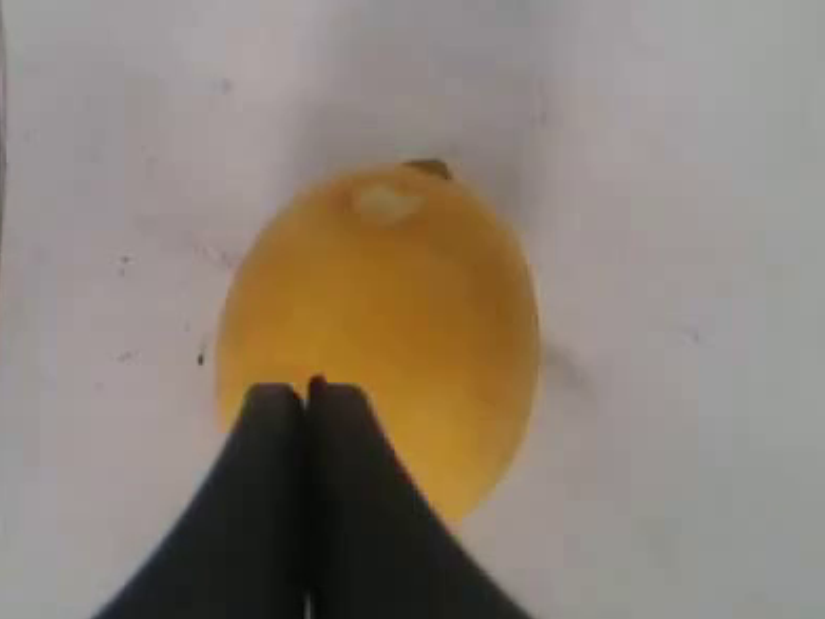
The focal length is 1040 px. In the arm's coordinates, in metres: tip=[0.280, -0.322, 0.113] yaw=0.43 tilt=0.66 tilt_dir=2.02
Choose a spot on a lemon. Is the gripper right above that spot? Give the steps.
Lemon: at (387, 305)
Spot straight below the gripper: (304, 481)
Gap right in the image ≈ 0.013 m
Gap up in the image ≈ 0.025 m
Image right, in the arm's axes = (cos(yaw), sin(yaw)) = (cos(0.43), sin(0.43)) = (0.909, 0.417)
Image up, in the arm's axes = (-sin(yaw), cos(yaw)) = (-0.417, 0.909)
Move = gap right × image right + gap up × image up = 0.013 × (0.909, 0.417) + 0.025 × (-0.417, 0.909) = (0.001, 0.028) m
Target = tip + move = (0.280, -0.322) + (0.001, 0.028) = (0.281, -0.294) m
Distance to move = √(0.001² + 0.028²) = 0.028 m
Lined up (within 0.02 m)? 0.028 ≥ 0.02, so no
